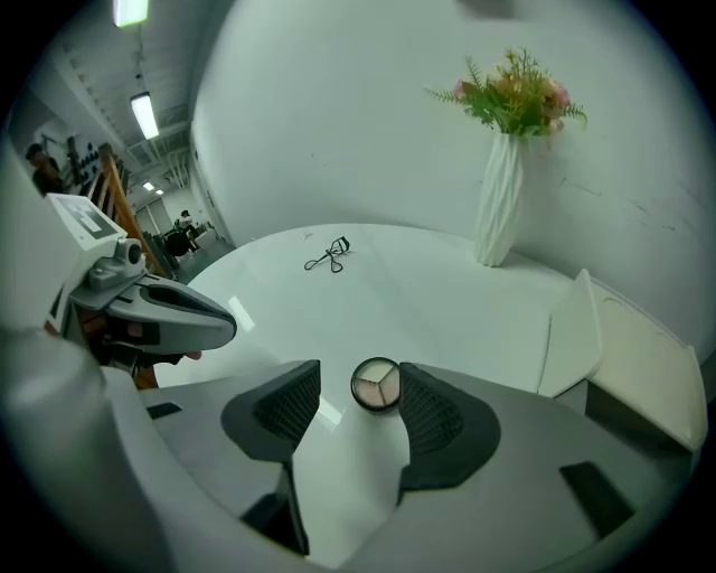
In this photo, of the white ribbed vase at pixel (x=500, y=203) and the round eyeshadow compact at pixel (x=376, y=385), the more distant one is the white ribbed vase.
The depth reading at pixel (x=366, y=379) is 0.130 meters.
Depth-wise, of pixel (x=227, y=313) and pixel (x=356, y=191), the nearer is pixel (x=227, y=313).
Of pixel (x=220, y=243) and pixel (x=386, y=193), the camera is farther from pixel (x=220, y=243).
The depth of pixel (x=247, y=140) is 0.642 meters.
